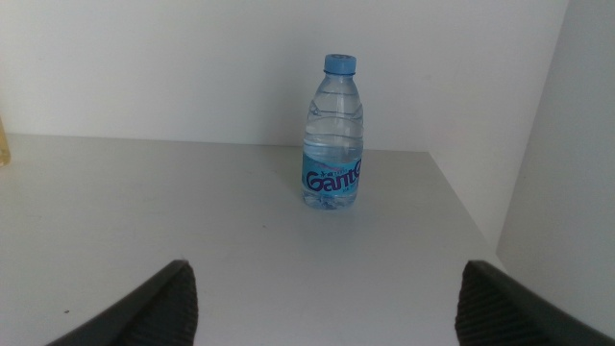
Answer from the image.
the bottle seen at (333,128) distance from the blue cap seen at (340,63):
6.8 centimetres
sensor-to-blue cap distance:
45.8 centimetres
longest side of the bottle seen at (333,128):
17.2 centimetres
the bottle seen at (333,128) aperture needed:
6.3 centimetres
